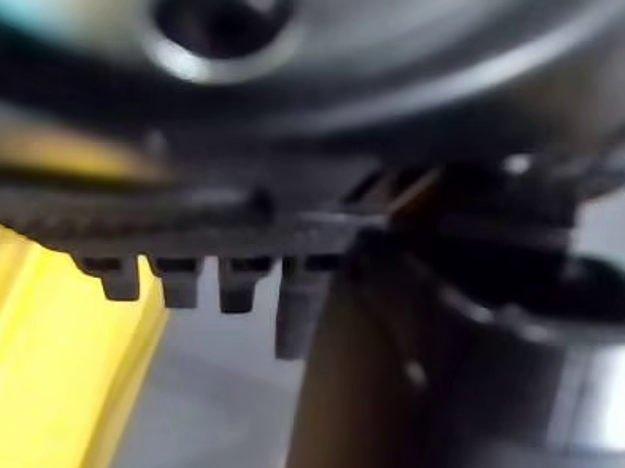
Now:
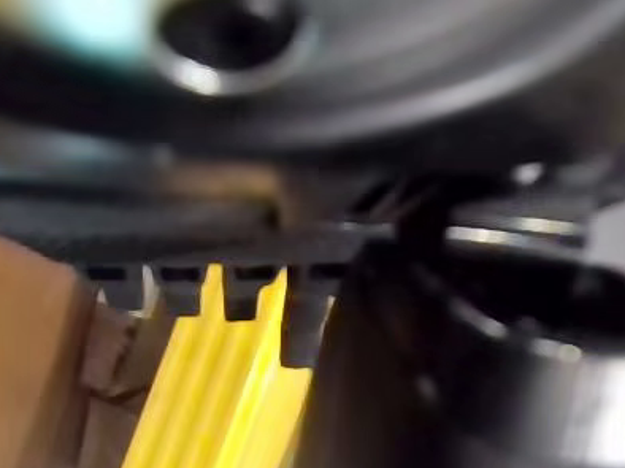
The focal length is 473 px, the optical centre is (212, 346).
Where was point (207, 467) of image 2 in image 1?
out of view
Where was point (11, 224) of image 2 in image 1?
on the gripper
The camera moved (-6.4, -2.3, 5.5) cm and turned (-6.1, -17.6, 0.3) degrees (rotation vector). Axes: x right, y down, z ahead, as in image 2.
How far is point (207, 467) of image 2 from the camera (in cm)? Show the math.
Match in image 1: out of view, so can't triangulate
Depth ≈ 19.9 cm
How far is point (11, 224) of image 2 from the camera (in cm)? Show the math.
Match in image 1: it moves with the camera, so can't triangulate
Depth ≈ 6.2 cm
